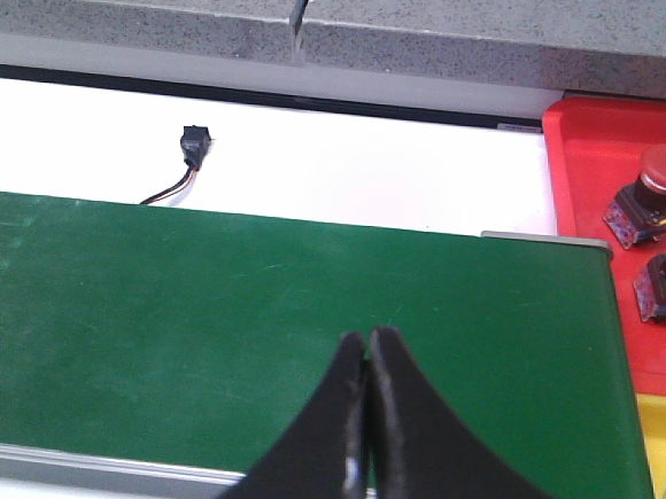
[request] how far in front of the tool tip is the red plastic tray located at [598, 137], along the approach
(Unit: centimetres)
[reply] 37.8 centimetres
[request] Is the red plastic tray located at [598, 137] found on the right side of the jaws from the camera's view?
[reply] yes
